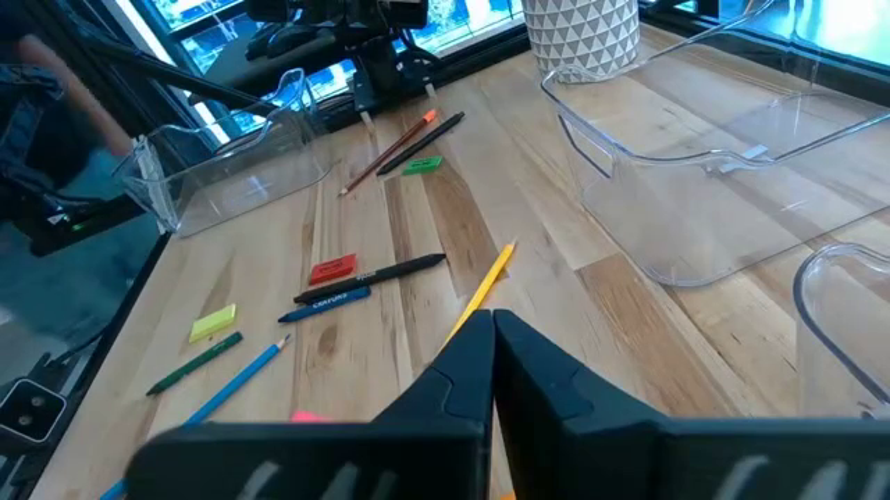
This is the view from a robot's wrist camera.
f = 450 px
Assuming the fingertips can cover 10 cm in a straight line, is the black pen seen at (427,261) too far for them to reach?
yes
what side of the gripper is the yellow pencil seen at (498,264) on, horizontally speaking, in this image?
right
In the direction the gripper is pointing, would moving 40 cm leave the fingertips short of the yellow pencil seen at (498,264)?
no
